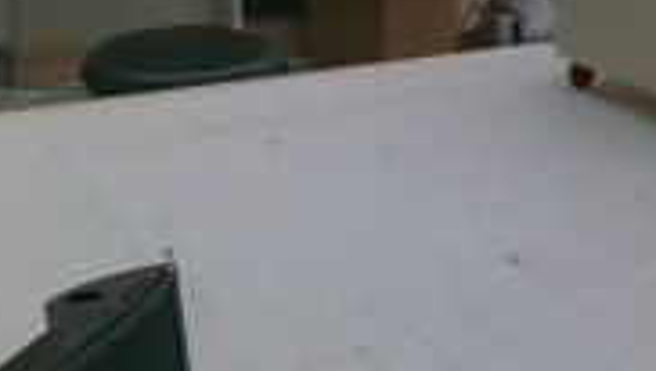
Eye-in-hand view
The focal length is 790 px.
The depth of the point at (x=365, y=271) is 29.5 cm.
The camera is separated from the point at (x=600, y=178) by 38.2 cm.
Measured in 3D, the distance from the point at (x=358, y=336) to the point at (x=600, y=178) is 18.7 cm.
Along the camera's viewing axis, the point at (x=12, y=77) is 186.8 cm out.
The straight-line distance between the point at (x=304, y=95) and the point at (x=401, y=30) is 158.5 cm.
